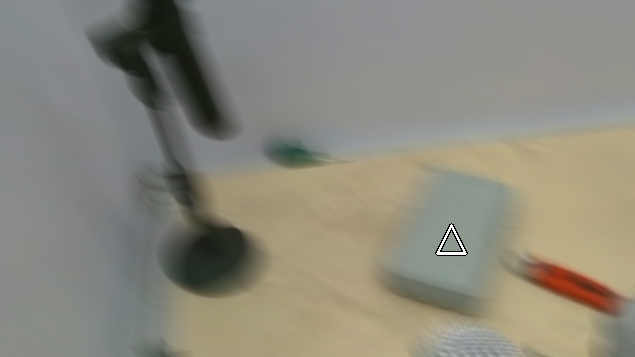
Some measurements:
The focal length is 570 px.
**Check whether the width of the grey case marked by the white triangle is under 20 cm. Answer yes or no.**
yes

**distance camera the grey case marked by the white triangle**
69.6 cm

